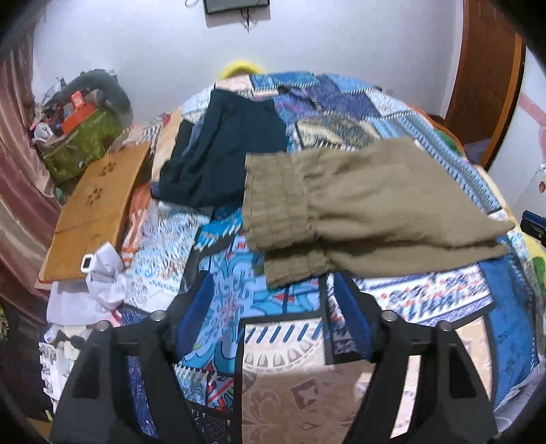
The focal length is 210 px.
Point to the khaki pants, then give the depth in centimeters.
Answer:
(369,205), 14.9 centimeters

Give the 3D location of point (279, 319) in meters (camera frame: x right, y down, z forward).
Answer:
(0.005, 0.073, 0.144)

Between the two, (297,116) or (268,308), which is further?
(297,116)

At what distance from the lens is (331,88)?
601 millimetres

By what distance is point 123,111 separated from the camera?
3.650ft

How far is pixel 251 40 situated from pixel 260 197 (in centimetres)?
144.1

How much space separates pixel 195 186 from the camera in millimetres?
355

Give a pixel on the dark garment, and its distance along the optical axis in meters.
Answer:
(222,153), 0.397 meters

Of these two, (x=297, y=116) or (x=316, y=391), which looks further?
(x=297, y=116)

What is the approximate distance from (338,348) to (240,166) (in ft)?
1.14

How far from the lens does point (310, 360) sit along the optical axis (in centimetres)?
11.5

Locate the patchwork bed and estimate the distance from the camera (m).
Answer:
(283, 345), 0.128 m

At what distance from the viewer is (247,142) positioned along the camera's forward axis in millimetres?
423

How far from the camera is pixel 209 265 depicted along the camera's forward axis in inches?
10.77

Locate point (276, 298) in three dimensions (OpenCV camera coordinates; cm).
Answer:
(0.2, 6.2, 15.9)

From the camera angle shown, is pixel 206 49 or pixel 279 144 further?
pixel 206 49

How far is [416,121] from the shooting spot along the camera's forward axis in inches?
18.06

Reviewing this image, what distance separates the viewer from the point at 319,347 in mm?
120

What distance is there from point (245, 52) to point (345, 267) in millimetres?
1507

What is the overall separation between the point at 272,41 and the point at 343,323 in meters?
1.56
